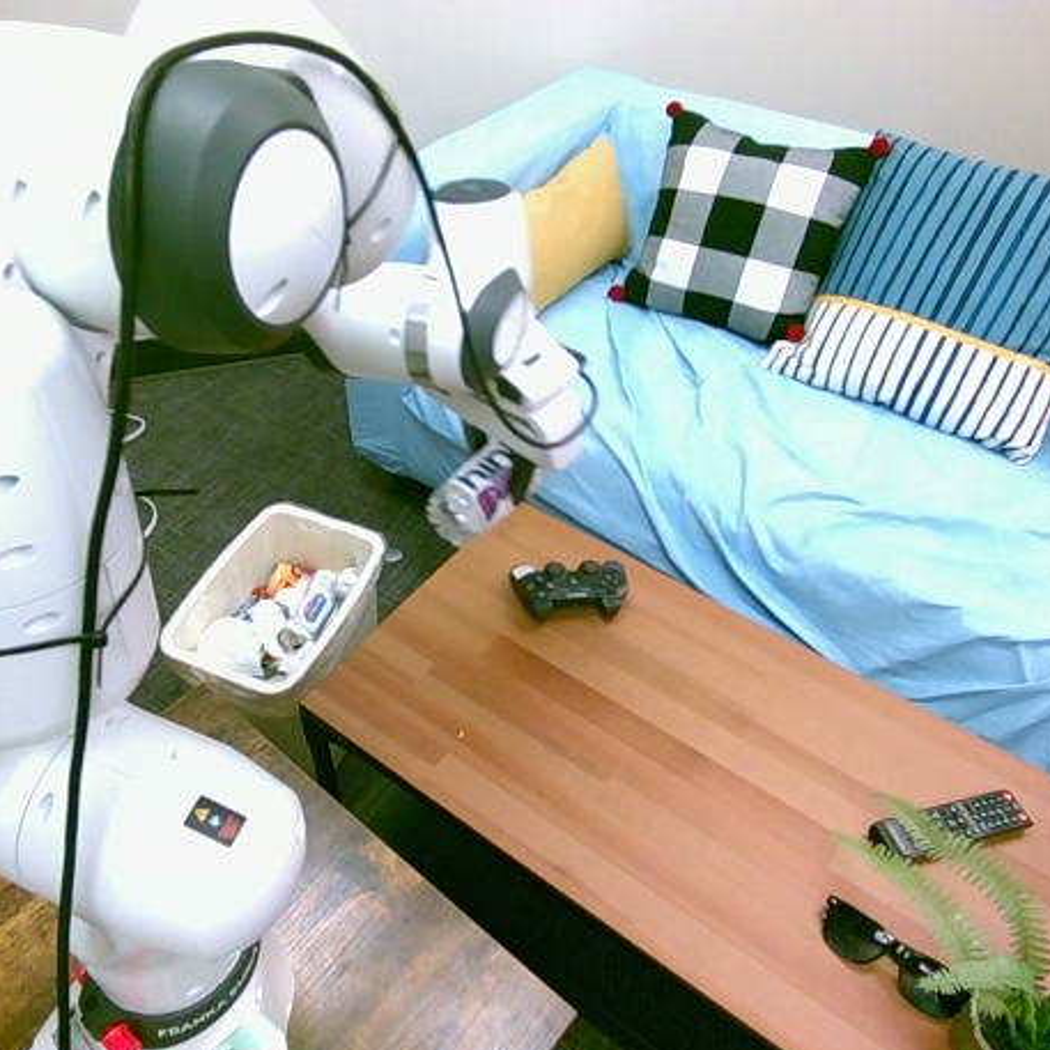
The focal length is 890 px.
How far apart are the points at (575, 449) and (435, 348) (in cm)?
21.1
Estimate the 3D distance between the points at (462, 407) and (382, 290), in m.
0.233
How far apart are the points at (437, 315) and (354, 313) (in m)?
0.071
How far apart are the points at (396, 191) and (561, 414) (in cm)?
36.7
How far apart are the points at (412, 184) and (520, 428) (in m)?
0.381
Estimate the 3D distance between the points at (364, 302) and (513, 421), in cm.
21.2
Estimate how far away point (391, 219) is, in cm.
49.0
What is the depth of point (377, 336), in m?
0.709
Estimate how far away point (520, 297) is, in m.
0.718
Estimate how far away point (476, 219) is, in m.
0.704
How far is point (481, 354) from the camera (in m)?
0.694
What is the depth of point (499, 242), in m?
0.716
